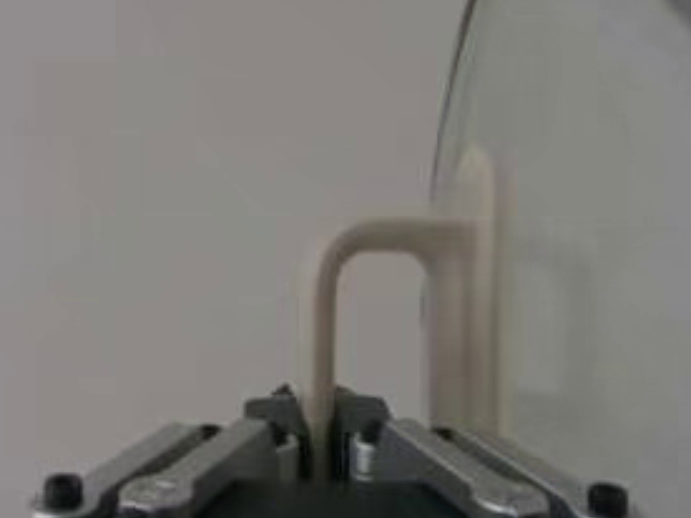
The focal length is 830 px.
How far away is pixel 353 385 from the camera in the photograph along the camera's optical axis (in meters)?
0.561

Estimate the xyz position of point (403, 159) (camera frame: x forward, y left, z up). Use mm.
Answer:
(546, -37, 66)

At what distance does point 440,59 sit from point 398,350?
0.194 m

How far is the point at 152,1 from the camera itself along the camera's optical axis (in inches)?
21.25

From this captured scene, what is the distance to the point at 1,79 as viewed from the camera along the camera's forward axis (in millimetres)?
545

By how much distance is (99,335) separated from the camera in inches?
22.04

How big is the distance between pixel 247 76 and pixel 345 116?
2.79 inches

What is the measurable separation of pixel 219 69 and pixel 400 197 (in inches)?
5.82

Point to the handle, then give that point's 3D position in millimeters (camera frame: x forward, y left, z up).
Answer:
[368, 318], at (555, -14, -38)

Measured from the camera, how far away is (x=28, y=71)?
0.544 m

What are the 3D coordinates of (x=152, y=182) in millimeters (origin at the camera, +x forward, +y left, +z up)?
(551, 132, 52)

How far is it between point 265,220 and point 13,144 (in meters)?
0.182

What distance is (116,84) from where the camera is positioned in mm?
545

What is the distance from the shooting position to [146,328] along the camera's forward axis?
0.559 metres

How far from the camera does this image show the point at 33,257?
0.555 meters

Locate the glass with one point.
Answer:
[679, 240]
